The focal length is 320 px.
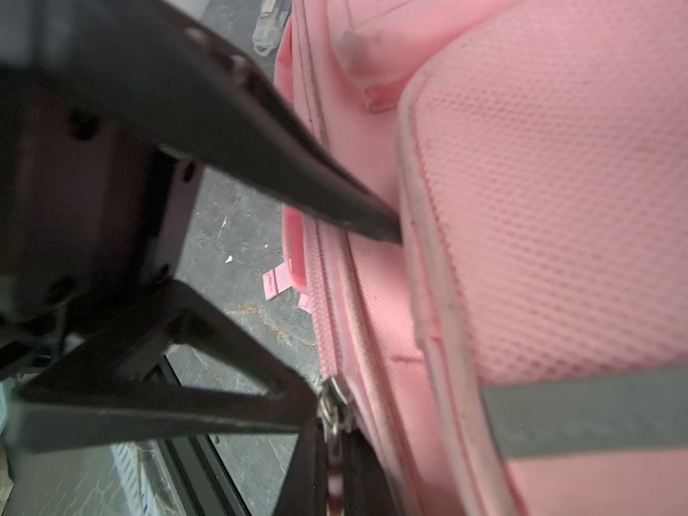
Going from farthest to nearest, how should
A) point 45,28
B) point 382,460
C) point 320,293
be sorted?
1. point 320,293
2. point 382,460
3. point 45,28

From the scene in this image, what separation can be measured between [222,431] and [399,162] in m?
0.083

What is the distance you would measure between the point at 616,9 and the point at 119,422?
0.143 meters

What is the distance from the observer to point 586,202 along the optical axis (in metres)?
0.058

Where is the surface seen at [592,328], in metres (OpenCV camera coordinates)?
(0.040, 0.010, 0.053)

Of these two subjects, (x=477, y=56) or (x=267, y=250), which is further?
(x=267, y=250)

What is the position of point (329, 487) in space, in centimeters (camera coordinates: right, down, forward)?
(-0.3, 4.7, 7.1)

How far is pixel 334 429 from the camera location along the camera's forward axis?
80 mm

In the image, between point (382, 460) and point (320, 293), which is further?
point (320, 293)

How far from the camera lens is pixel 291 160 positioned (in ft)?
0.207

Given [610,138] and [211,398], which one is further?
[211,398]

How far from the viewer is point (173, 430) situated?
0.084 metres

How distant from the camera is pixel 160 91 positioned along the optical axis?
0.053 m

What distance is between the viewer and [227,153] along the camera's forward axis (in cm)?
5.9

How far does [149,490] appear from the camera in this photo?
12.88 inches

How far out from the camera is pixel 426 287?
0.066 m

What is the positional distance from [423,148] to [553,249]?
3.3 centimetres

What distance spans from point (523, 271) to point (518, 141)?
2.6cm

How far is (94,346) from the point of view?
0.091 m

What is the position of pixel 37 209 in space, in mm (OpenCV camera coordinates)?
(-64, -9, 63)

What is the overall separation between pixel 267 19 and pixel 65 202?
42.1cm

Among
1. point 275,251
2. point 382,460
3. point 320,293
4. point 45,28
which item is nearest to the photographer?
point 45,28

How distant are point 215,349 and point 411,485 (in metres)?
0.080
